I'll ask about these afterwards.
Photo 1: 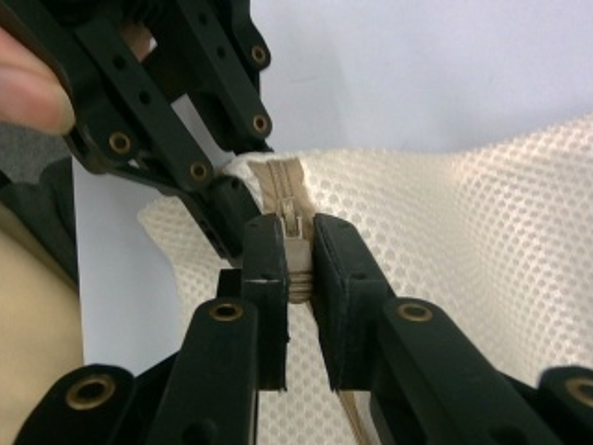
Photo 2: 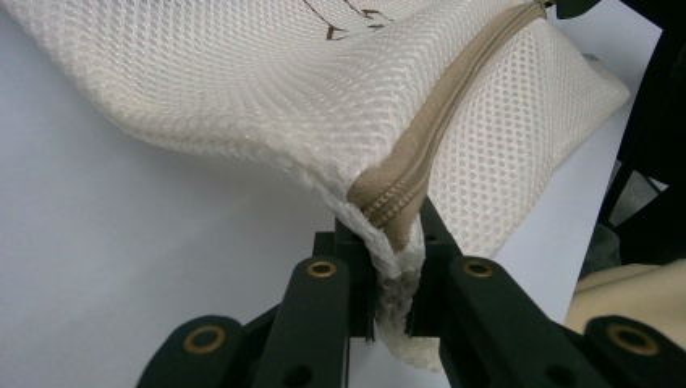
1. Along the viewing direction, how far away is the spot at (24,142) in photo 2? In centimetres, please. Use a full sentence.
The scene depth at the spot at (24,142) in photo 2 is 11.6 centimetres.
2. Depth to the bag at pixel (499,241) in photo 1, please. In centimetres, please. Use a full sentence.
The bag at pixel (499,241) in photo 1 is at a depth of 16.4 centimetres.
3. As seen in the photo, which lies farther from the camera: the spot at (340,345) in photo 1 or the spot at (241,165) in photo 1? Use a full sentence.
Of the spot at (340,345) in photo 1 and the spot at (241,165) in photo 1, the camera is farther from the spot at (241,165) in photo 1.
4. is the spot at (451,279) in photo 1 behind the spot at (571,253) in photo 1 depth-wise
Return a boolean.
false
